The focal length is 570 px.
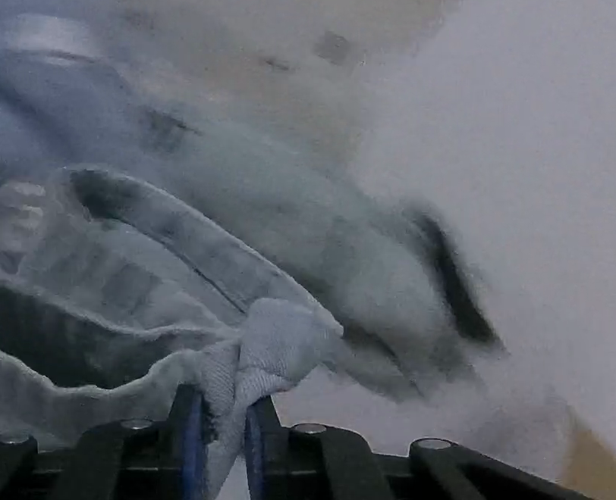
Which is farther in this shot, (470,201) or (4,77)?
(470,201)

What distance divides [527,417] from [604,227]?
750 millimetres

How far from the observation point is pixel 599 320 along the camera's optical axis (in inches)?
61.10

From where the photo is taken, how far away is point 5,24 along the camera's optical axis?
1.821 feet

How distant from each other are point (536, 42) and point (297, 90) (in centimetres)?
62.8

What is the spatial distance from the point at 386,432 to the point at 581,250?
1.015 m

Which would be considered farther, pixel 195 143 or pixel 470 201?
pixel 470 201

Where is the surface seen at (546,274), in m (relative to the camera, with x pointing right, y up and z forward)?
(0.650, -0.061, 1.443)

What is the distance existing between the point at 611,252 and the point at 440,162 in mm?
659

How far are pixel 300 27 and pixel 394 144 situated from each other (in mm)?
326

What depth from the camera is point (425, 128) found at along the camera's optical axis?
4.083ft

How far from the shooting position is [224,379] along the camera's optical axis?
0.430 feet

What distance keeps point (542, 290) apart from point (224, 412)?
1.482 m

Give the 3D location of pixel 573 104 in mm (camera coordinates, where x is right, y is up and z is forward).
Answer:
(700, 376, 1325)

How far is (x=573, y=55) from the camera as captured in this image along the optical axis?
1.286 meters

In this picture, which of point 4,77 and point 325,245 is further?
point 325,245

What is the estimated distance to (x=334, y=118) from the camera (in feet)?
3.871

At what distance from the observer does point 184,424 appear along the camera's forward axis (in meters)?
0.108

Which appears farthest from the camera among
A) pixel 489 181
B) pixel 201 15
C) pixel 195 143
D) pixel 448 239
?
pixel 489 181

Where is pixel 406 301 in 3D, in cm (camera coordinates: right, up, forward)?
(13.4, -6.8, 76.0)

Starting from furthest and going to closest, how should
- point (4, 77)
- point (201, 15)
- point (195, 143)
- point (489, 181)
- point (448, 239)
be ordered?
point (489, 181), point (201, 15), point (448, 239), point (195, 143), point (4, 77)

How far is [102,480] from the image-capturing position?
75 mm

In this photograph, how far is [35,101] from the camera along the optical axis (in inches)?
21.92
